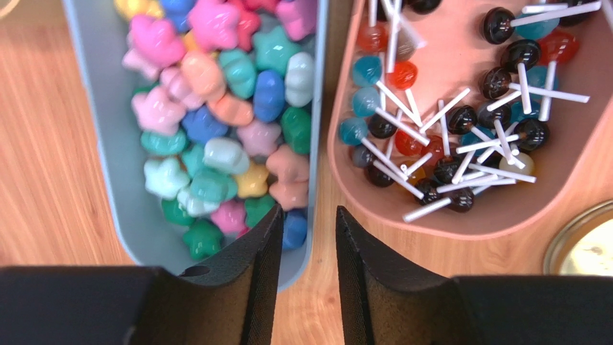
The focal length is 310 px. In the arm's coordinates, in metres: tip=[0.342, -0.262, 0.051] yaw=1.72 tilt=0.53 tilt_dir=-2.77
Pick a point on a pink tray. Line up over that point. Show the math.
Pink tray: pixel (458, 55)
Spot straight below the gripper: (318, 183)
Gap right in the image ≈ 0.067 m
Gap up in the image ≈ 0.073 m
Image right, in the arm's axes = (cos(yaw), sin(yaw)) = (cos(1.72), sin(1.72)) = (-0.149, 0.989)
Image up, in the arm's axes = (-sin(yaw), cos(yaw)) = (-0.989, -0.149)
Move = gap right × image right + gap up × image up = 0.067 × (-0.149, 0.989) + 0.073 × (-0.989, -0.149) = (-0.082, 0.055) m
Target = tip + move = (0.342, -0.262) + (-0.082, 0.055) = (0.260, -0.207) m
Distance to move = √((-0.082)² + 0.055²) = 0.099 m
Lined up already (within 0.02 m)? 0.099 ≥ 0.02, so no
